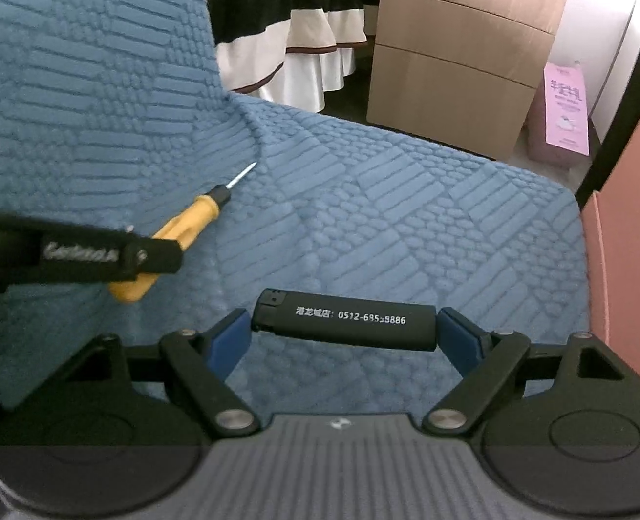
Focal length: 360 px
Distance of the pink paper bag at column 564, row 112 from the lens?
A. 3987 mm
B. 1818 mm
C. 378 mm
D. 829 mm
D
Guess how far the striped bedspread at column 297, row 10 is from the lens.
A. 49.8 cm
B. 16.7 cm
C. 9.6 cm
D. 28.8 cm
A
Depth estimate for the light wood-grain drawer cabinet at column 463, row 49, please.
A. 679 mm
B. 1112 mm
A
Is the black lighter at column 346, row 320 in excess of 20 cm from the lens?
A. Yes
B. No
B
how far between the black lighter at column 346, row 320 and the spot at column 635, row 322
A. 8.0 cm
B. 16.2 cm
B
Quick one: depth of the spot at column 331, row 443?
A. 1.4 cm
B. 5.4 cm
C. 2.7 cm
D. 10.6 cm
B
